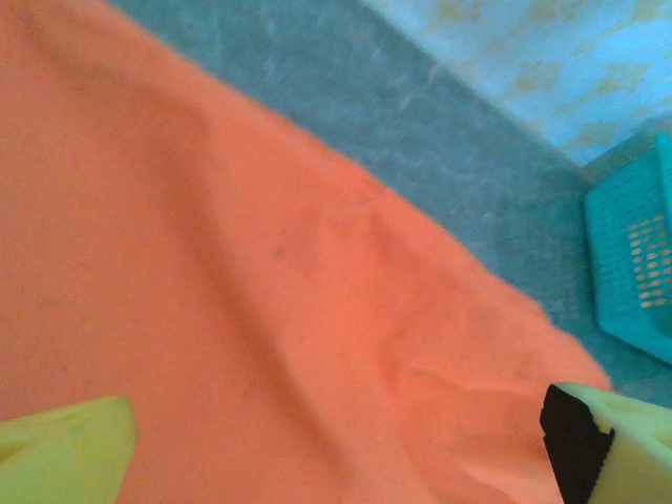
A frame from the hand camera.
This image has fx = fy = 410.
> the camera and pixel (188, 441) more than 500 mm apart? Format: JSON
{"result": false}
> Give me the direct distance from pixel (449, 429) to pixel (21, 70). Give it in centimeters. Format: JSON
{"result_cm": 32.4}
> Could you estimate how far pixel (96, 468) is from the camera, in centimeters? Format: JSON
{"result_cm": 8.1}
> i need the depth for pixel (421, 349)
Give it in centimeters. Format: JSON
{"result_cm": 28.3}
